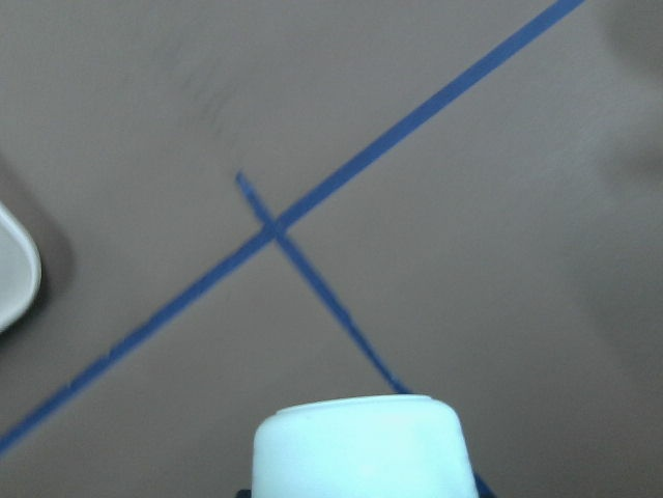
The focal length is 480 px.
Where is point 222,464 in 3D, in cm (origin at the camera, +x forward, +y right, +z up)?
(34.2, -7.8, -15.1)

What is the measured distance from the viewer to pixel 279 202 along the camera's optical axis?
0.980ft

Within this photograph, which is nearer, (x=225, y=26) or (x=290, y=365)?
(x=225, y=26)

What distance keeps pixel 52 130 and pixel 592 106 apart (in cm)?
32.5

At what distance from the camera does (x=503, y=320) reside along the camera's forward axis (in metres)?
0.335

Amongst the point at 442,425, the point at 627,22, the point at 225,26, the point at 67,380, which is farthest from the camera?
the point at 67,380

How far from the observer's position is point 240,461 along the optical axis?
1.126ft

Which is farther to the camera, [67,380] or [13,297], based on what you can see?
[67,380]

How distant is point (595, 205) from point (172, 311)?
0.286m

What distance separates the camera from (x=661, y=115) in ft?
1.007

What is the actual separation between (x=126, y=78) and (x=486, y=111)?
21.2 cm

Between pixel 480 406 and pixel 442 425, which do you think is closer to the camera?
pixel 442 425

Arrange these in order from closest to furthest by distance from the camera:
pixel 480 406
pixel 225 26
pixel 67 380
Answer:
pixel 225 26 < pixel 67 380 < pixel 480 406

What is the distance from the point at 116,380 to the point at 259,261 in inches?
4.90

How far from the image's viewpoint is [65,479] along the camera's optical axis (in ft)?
1.093

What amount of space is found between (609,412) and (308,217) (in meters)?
0.274

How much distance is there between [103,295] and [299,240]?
0.128 metres

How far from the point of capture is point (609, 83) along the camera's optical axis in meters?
0.298

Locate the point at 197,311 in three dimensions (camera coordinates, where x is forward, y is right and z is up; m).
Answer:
(0.312, -0.087, -0.039)

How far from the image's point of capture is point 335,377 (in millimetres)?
334

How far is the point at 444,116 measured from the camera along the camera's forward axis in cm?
29.5

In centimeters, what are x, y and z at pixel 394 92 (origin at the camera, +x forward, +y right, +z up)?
(28.8, 3.7, 9.5)

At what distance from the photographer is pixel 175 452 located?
0.337 meters
